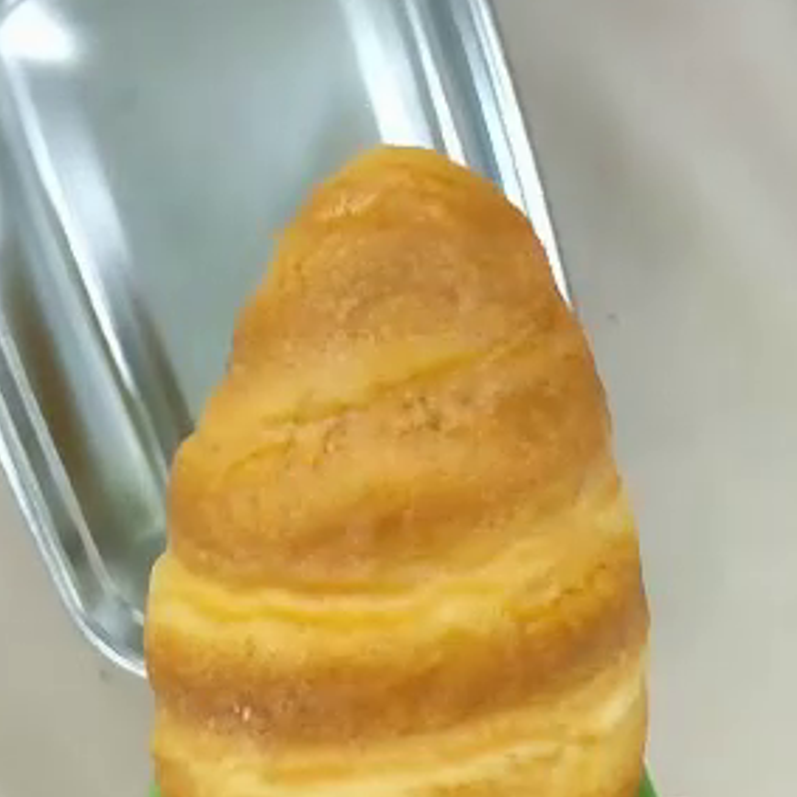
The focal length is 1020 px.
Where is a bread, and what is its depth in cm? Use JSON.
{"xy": [395, 637], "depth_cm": 9.7}
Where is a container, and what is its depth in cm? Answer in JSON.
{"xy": [130, 153], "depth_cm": 25.2}
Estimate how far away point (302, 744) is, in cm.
10.0
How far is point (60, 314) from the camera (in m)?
0.26
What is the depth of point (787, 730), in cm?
29.3
